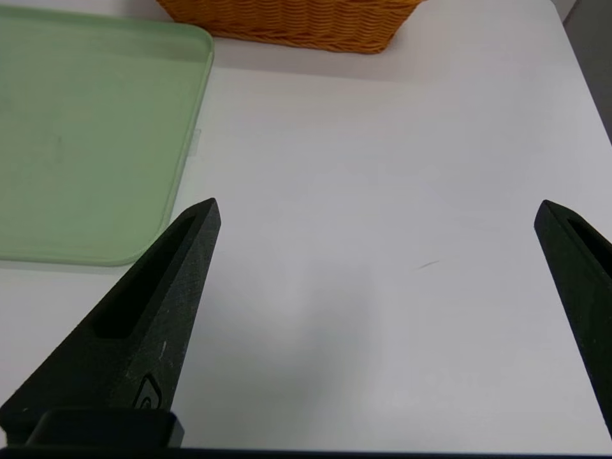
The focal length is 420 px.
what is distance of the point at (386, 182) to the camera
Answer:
Roughly 348 millimetres.
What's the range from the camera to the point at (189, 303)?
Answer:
Roughly 99 millimetres.
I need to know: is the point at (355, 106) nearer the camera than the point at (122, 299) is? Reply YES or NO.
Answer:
NO.
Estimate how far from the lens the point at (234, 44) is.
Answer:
Roughly 430 millimetres.
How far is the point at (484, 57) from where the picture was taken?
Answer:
Roughly 441 millimetres.
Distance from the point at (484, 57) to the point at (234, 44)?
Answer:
Roughly 269 millimetres.
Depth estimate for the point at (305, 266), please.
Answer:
Roughly 307 millimetres.
